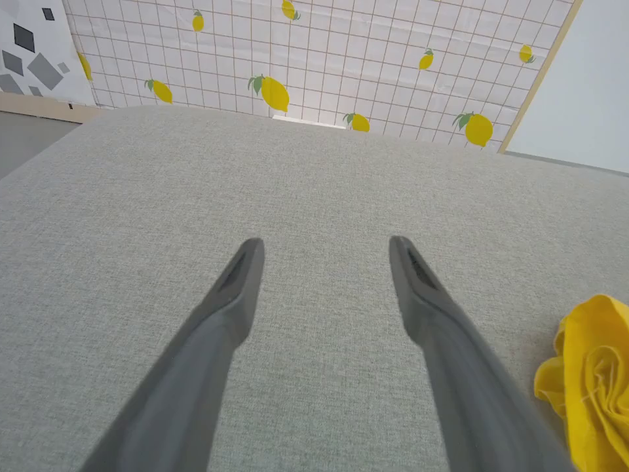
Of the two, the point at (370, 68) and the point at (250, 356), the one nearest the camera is the point at (250, 356).
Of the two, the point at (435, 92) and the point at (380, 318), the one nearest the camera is the point at (380, 318).
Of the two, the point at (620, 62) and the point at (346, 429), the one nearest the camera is the point at (346, 429).
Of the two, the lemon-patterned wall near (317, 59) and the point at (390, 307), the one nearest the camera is the point at (390, 307).
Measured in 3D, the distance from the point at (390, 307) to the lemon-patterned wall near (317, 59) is 0.784m.
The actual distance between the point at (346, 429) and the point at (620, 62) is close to 1.278m.
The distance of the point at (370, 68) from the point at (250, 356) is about 0.826m.
